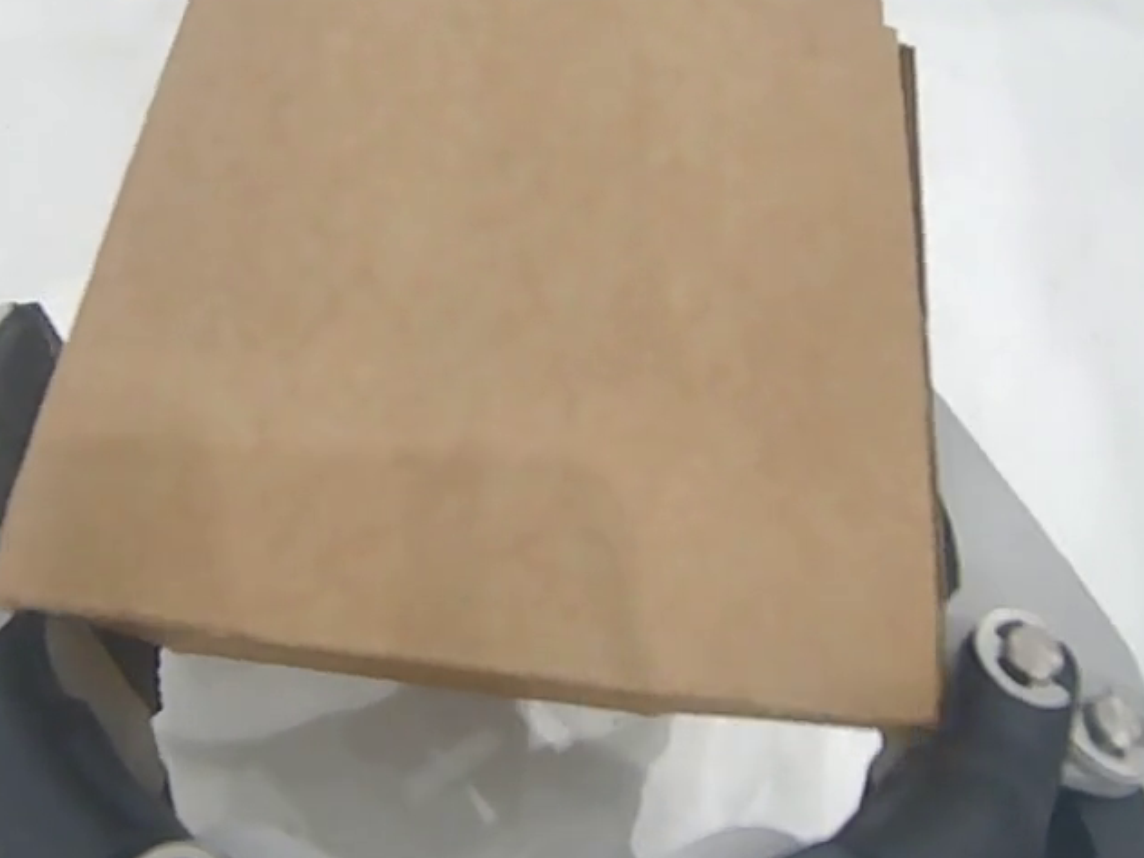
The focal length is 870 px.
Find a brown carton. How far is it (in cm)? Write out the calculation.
Location: (498, 337)
Edge pixels: (116, 205), (926, 410)
Size in pixels = √((926 - 116)² + (410 - 205)²) = 836 px
True size ≈ 7.9 cm
Distance from the camera = focal length × true size / size in pixels = 870 × 7.9 / 836 = 8.2 cm
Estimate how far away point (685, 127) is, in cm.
9.0
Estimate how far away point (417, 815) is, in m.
0.132
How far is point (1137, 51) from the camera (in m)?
0.254
